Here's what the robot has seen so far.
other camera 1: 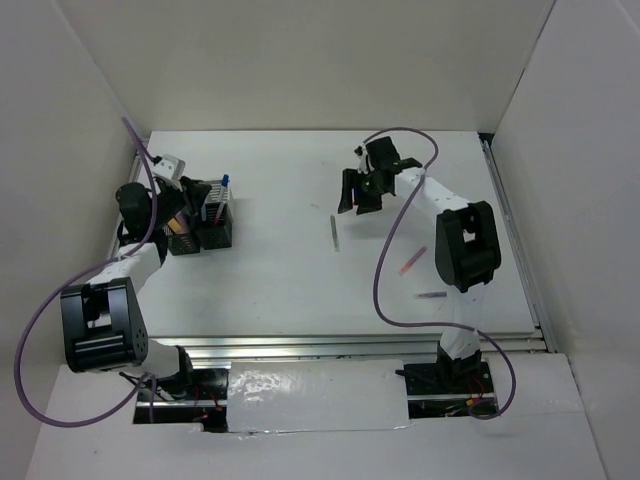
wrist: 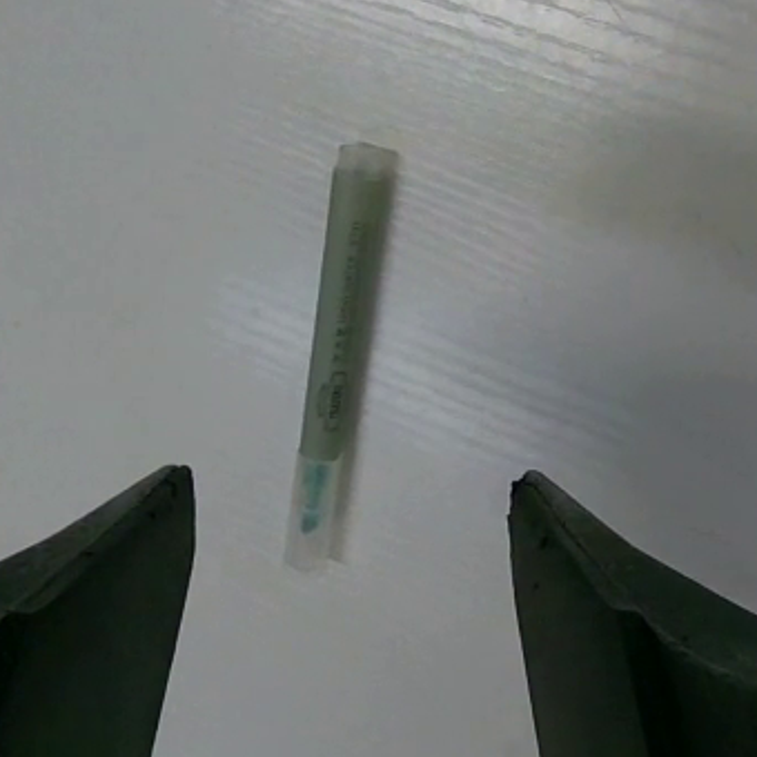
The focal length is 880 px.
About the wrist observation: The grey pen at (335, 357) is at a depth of 9 inches.
